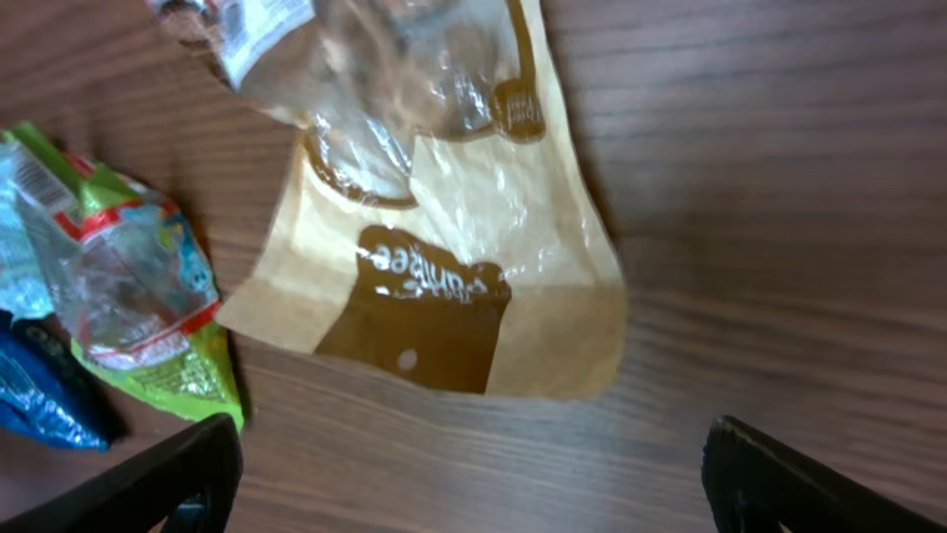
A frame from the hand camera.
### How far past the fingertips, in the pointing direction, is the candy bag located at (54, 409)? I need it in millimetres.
192

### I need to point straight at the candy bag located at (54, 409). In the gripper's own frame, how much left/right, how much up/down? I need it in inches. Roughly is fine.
left 12 / down 6

